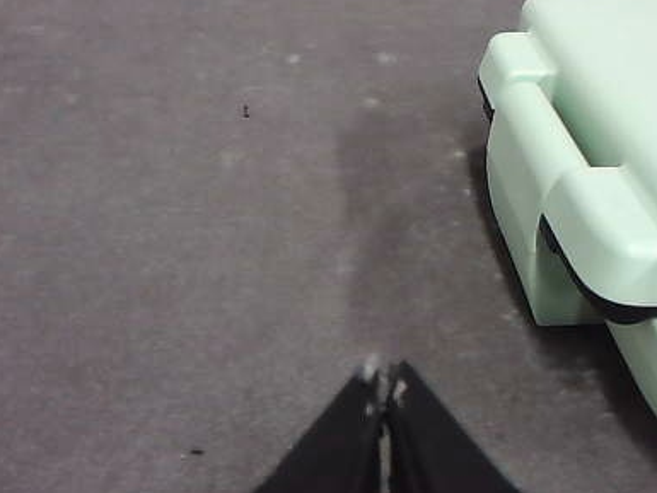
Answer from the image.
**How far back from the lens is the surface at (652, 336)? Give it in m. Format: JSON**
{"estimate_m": 0.232}

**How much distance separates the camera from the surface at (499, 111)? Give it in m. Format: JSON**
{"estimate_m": 0.328}

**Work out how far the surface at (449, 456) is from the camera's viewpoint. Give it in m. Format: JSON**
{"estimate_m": 0.090}

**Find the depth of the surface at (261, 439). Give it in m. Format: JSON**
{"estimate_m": 0.264}

